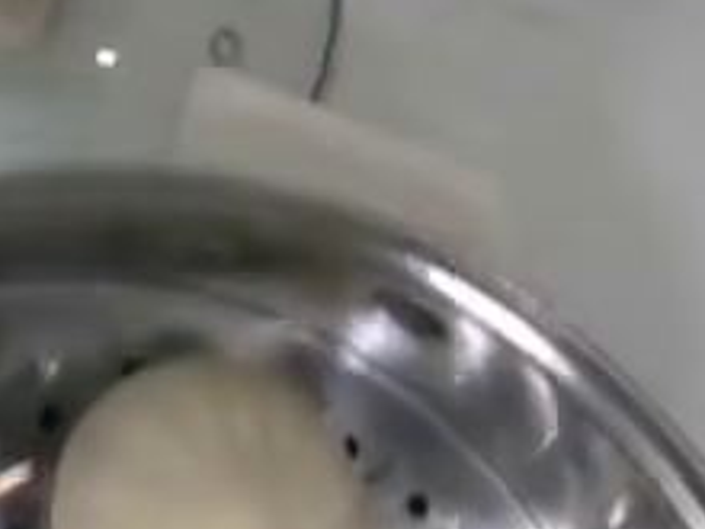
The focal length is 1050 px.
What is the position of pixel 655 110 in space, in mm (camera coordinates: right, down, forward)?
(140, -72, 543)

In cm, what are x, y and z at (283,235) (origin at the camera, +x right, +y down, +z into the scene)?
(-1.8, -0.7, 26.0)

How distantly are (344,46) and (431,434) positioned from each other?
0.846 feet

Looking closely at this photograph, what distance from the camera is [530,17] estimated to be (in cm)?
53.0

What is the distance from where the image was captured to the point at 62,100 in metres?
0.43

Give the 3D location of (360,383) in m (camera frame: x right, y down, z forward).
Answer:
(0.001, 0.031, 0.272)

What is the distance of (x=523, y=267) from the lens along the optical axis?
0.49m

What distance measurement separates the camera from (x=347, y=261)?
0.26 metres

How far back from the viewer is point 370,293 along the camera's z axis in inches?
10.47

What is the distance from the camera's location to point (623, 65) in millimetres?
543

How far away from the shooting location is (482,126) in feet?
1.66

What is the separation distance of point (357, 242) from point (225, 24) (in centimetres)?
23.5

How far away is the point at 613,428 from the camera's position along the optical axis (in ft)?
0.87

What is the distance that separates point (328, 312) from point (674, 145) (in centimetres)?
32.3

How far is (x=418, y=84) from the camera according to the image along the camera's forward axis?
0.50 metres
